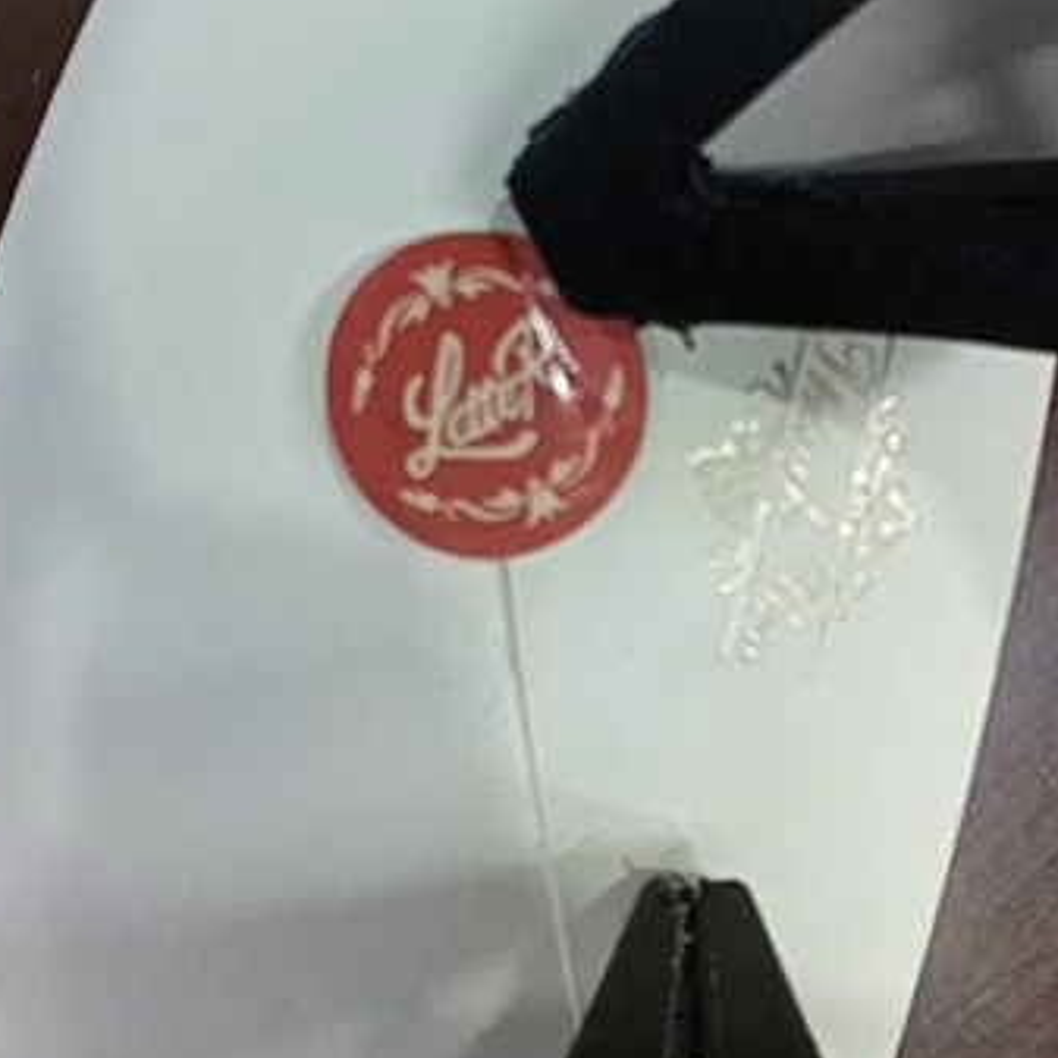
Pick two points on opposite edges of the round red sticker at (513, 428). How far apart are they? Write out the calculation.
Actual span: about 3.0 cm
Opposite edges: (355, 294), (605, 505)
Span in pixels = sqrt((605 - 355)^2 + (505 - 294)^2) = 327 px
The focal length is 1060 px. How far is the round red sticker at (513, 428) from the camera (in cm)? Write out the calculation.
Depth = focal length * actual span / span in pixels = 1060 * 3.0 / 327 = 9.7 cm
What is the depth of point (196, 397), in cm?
9.1
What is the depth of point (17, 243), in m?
0.087
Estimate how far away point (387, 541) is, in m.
0.094
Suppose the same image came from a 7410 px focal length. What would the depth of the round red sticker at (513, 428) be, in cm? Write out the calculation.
Depth = focal length * actual span / span in pixels = 7410 * 3.0 / 327 = 68.0 cm
